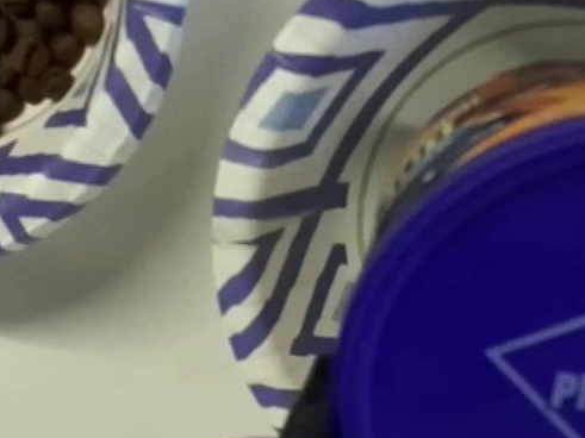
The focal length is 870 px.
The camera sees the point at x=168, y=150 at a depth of 22.5 cm.
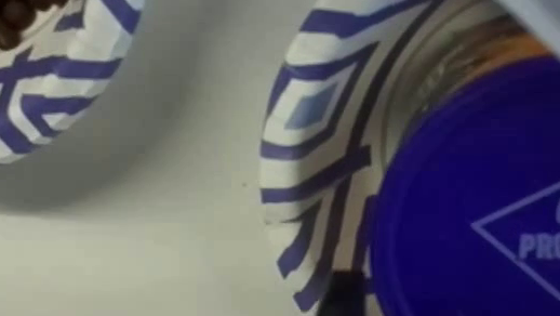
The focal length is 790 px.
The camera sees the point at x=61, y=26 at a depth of 21.8 cm.
